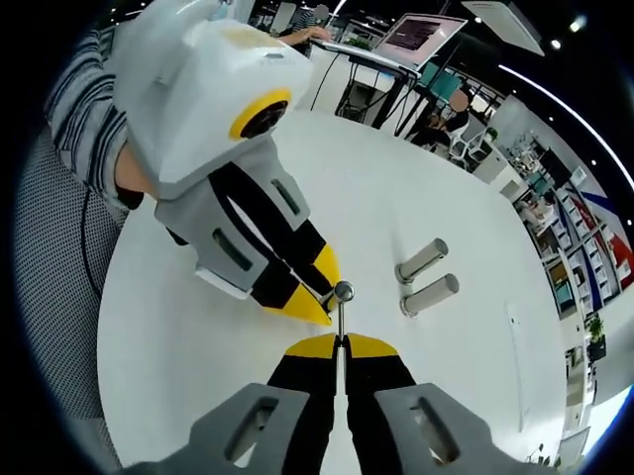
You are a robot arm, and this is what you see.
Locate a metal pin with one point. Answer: column 344, row 291
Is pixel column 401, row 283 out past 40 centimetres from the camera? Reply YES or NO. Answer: NO.
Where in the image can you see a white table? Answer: column 436, row 168
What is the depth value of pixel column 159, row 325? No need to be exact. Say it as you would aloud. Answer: Twelve centimetres.
